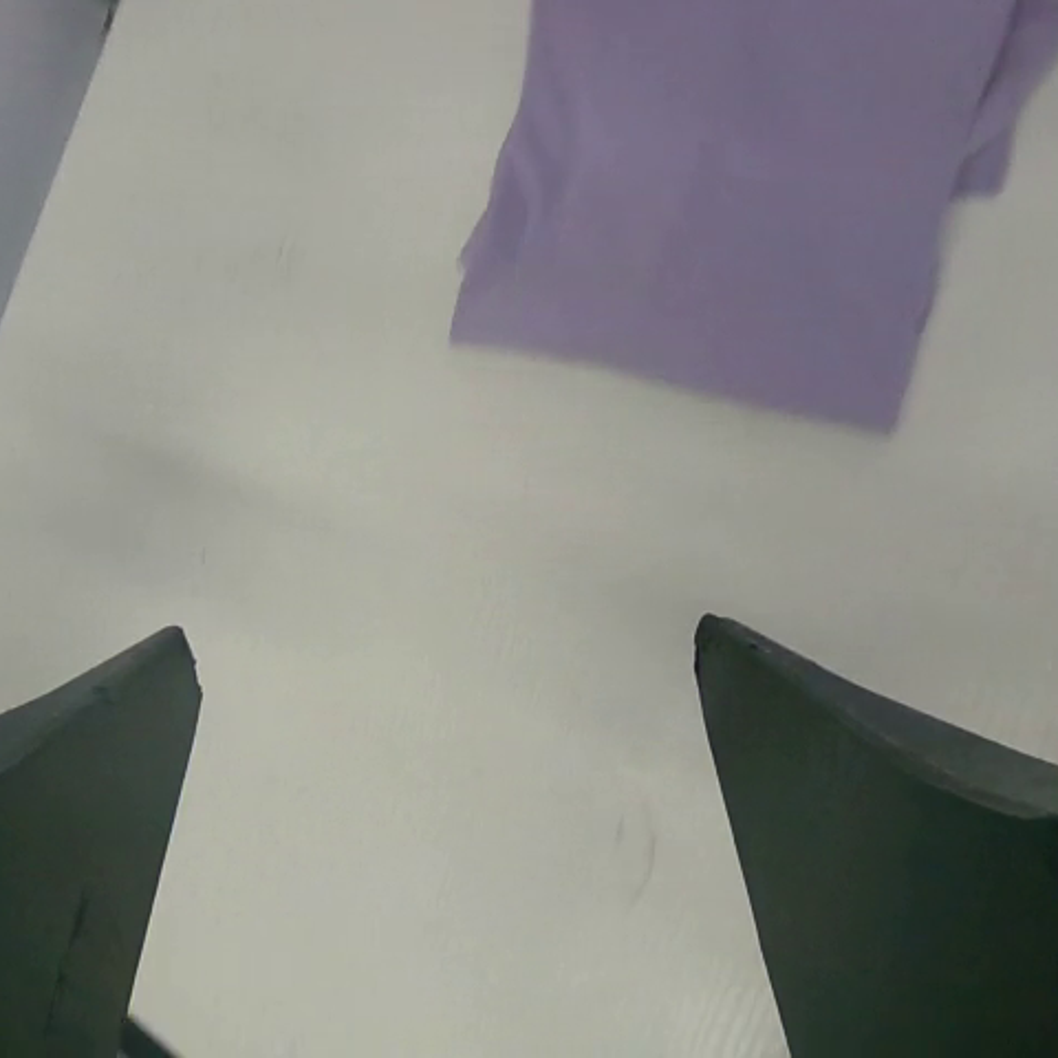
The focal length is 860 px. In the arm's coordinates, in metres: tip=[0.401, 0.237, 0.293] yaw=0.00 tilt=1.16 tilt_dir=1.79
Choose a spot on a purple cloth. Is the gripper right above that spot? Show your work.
Purple cloth: pixel (728, 175)
Going straight down, the gripper lands at: (726, 701)
Gap right in the image ≈ 0.022 m
Gap up in the image ≈ 0.272 m
Image right, in the arm's axes = (cos(yaw), sin(yaw)) = (cos(0.00), sin(0.00)) = (1.000, 0.000)
Image up, in the arm's axes = (-sin(yaw), cos(yaw)) = (0.000, 1.000)
Move = gap right · image right + gap up · image up = 0.022 · (1.000, 0.000) + 0.272 · (0.000, 1.000) = (0.022, 0.272) m
Goal = tip + move = (0.401, 0.237) + (0.022, 0.272) = (0.423, 0.509) m
Distance to move = √(0.022² + 0.272²) = 0.273 m
Lined up (within 0.02 m)? 0.273 ≥ 0.02, so no
